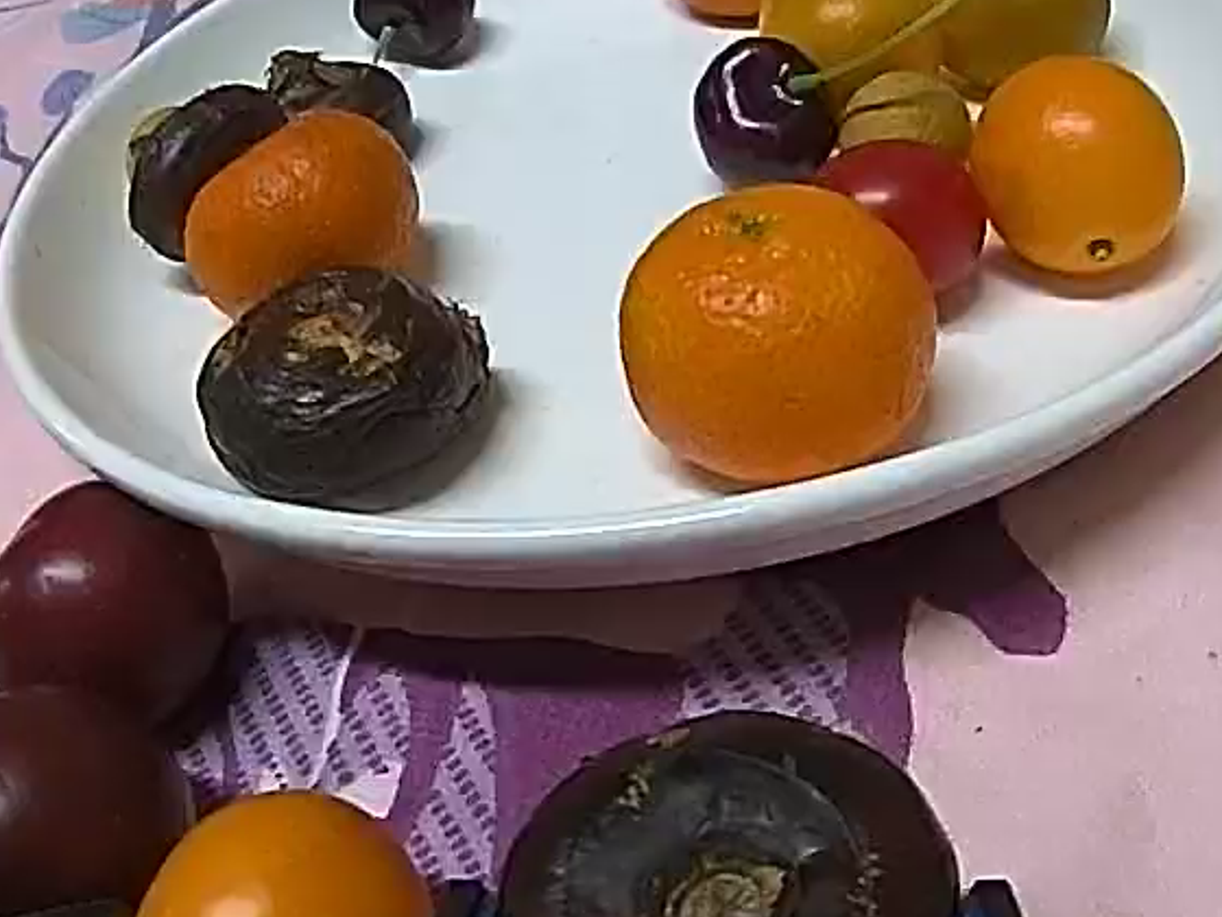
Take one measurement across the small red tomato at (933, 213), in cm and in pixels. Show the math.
True size ≈ 2.7 cm
Opposite edges: (862, 145), (979, 257)
Size in pixels = √((979 − 862)² + (257 − 145)²) = 162 px
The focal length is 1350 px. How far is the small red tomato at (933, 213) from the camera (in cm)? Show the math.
Distance = focal length × true size ÷ size in pixels = 1350 × 2.7 ÷ 162 = 22.5 cm
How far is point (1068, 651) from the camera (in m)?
0.18
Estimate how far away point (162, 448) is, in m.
0.21
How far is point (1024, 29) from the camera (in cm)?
25.6
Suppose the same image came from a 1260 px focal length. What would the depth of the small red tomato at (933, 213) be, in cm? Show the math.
Distance = focal length × true size ÷ size in pixels = 1260 × 2.7 ÷ 162 = 21.0 cm
